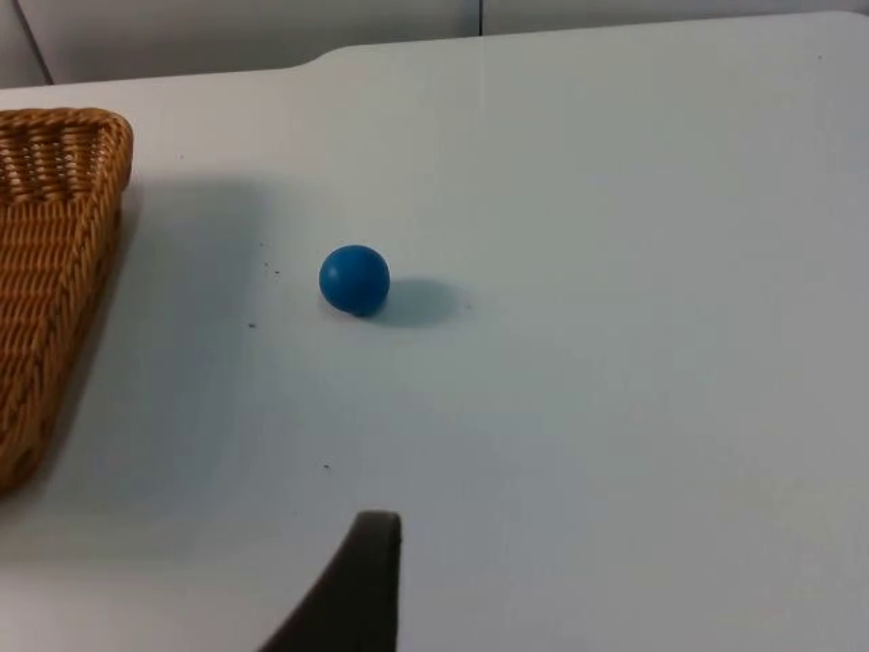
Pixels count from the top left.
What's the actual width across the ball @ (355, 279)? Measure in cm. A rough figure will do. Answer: about 4 centimeters
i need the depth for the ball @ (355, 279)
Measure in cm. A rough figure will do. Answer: about 49 centimeters
